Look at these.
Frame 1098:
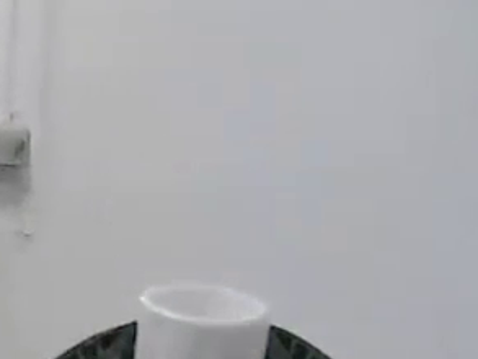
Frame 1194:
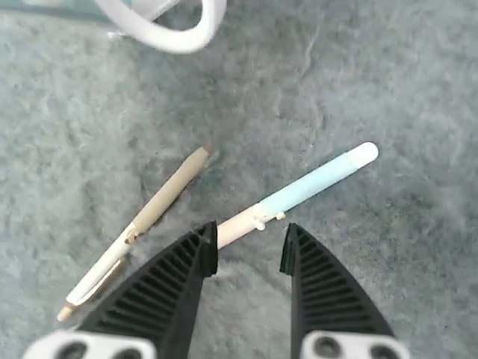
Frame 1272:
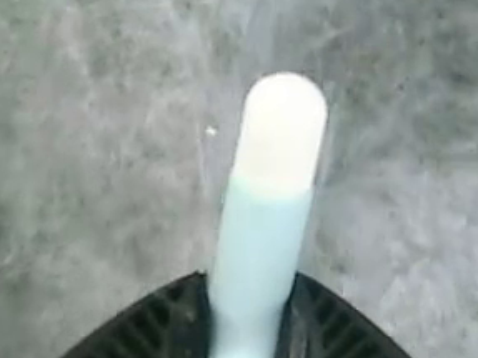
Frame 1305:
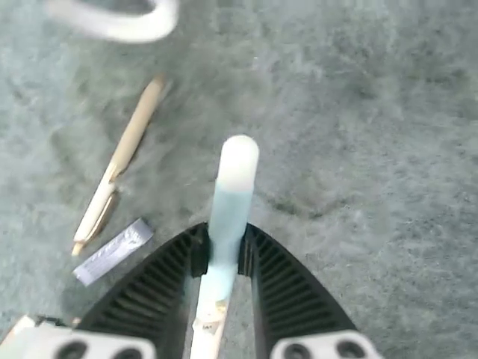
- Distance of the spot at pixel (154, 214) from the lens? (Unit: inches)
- 9.4 inches
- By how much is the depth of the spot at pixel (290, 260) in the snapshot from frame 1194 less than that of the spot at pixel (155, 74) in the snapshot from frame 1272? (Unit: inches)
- 1.6 inches
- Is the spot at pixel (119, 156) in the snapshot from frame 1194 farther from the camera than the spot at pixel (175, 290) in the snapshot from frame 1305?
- yes
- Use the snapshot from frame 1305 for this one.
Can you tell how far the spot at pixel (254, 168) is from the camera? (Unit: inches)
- 4.7 inches
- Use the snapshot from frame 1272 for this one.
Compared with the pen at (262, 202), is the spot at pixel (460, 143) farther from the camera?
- yes
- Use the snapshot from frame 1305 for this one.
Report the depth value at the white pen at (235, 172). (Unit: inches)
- 4.6 inches
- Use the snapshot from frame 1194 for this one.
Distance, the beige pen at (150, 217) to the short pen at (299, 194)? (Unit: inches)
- 3.7 inches
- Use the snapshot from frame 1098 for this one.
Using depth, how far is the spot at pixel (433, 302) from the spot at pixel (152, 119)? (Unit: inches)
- 9.4 inches
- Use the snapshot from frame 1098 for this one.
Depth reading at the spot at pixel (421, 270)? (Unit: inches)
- 16.4 inches
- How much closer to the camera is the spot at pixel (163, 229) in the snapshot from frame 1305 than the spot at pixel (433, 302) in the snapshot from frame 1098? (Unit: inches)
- 6.8 inches
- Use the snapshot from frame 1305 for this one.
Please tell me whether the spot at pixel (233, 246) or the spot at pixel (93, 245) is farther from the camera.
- the spot at pixel (93, 245)
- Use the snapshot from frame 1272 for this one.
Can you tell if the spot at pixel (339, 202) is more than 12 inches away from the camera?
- no
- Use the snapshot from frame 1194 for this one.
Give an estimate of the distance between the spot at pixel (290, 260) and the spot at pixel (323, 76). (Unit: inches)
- 5.1 inches
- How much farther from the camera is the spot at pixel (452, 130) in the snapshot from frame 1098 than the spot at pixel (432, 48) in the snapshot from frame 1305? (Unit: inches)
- 8.5 inches
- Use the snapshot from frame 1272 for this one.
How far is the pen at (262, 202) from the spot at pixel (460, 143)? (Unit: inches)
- 2.1 inches
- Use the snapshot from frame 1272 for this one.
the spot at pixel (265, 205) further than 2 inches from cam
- yes
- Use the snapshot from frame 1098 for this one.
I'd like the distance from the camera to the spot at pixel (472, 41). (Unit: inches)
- 15.9 inches
